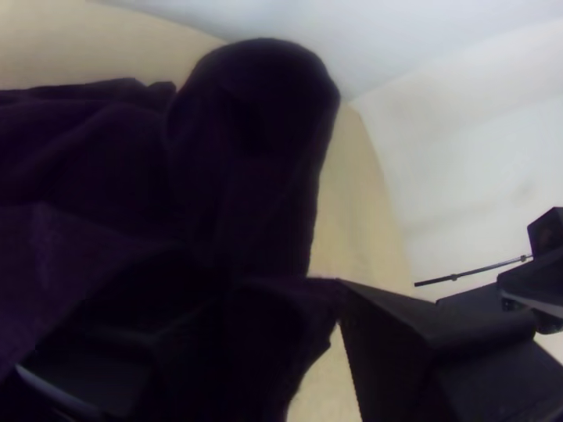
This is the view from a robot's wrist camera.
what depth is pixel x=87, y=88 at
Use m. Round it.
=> roughly 0.12 metres
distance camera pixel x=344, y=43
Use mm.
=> roughly 529 millimetres
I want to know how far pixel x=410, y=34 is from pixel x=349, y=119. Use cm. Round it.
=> roughly 34 centimetres
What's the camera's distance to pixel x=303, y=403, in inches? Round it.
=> roughly 7 inches
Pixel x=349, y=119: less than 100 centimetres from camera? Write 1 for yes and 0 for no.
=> 1
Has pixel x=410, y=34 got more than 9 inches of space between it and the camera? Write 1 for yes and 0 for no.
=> 1
